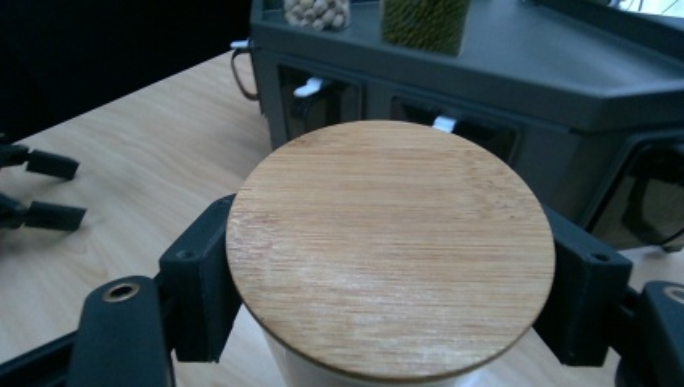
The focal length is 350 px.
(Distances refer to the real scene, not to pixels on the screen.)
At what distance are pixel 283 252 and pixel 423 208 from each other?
3.1 cm

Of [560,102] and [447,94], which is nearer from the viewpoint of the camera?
[560,102]

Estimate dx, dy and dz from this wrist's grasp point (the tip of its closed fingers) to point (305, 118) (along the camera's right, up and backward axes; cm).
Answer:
(-3.6, 6.3, -15.5)

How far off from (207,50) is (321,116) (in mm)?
1272

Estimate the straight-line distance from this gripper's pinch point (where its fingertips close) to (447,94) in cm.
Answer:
13.5

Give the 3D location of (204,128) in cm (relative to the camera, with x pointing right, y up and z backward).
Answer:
(-17.5, 8.3, -44.6)

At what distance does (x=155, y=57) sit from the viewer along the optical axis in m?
1.206

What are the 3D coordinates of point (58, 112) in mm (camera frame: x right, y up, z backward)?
(-860, 247, -1060)

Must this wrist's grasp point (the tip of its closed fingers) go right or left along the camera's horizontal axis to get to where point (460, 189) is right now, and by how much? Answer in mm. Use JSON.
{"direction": "right", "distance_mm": 18}

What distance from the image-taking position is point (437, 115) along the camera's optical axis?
0.730ft

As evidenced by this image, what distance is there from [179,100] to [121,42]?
841 mm

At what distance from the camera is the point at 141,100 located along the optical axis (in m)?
0.513

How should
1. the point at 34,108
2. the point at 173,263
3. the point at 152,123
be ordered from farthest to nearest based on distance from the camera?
the point at 34,108 > the point at 152,123 > the point at 173,263

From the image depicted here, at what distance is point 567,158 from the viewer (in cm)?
19.1

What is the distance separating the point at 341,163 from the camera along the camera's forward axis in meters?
0.085

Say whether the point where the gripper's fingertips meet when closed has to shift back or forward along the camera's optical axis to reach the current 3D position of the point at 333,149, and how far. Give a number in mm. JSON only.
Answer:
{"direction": "back", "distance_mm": 24}

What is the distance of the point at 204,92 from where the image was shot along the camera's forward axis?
1.718 ft

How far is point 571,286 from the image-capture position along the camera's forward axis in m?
0.070

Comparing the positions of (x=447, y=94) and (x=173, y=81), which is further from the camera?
(x=173, y=81)

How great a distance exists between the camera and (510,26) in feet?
1.044

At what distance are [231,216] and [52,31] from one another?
1283 mm

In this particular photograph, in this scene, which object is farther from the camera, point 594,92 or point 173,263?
point 594,92

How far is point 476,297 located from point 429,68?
0.181 meters

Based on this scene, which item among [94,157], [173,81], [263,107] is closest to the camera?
[263,107]

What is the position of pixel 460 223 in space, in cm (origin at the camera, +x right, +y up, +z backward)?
(2.5, -0.6, -7.3)

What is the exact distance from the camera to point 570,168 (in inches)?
7.66
